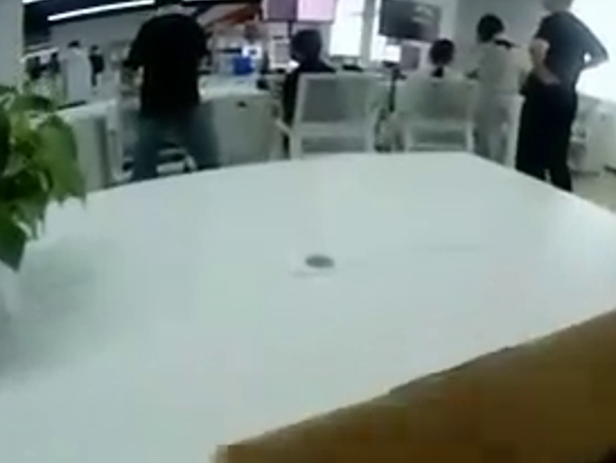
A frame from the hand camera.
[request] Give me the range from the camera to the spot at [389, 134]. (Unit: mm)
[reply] 3557
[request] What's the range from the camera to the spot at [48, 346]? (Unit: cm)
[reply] 48.4
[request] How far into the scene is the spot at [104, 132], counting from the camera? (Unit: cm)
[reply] 297.7
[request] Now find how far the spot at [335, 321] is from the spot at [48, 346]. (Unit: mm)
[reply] 338
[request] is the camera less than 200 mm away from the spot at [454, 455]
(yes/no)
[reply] yes
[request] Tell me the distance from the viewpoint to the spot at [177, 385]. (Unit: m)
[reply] 0.420
